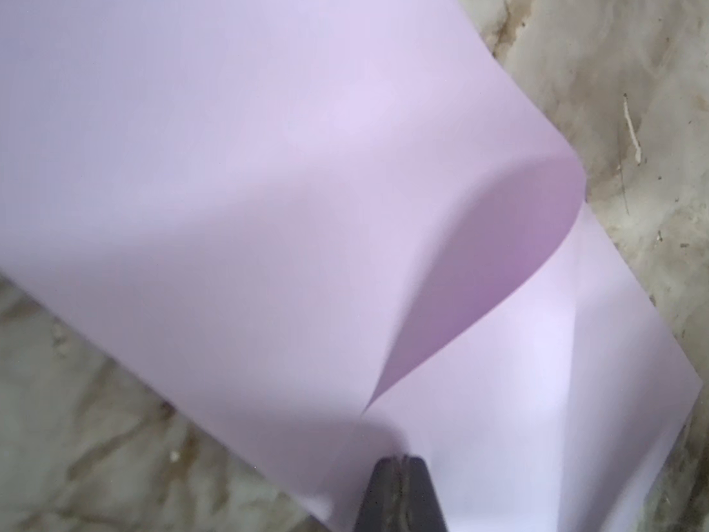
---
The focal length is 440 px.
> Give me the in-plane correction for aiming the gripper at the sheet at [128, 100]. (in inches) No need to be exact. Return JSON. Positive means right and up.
{"right_in": -2, "up_in": 3}
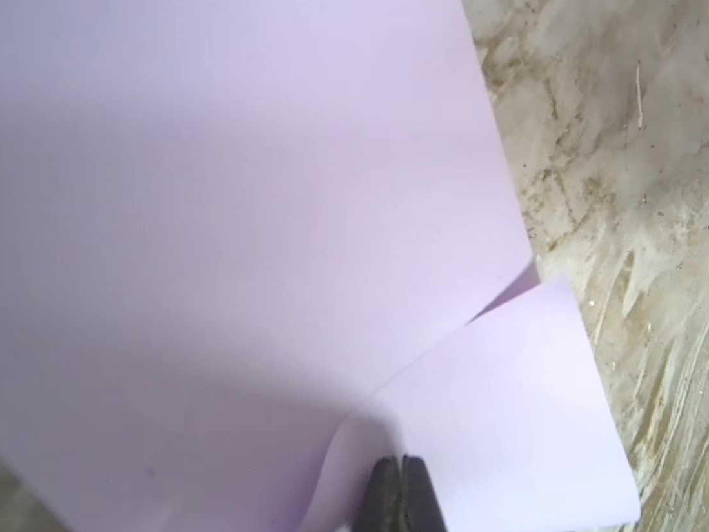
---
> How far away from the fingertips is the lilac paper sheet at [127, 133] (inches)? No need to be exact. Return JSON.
{"value_in": 3}
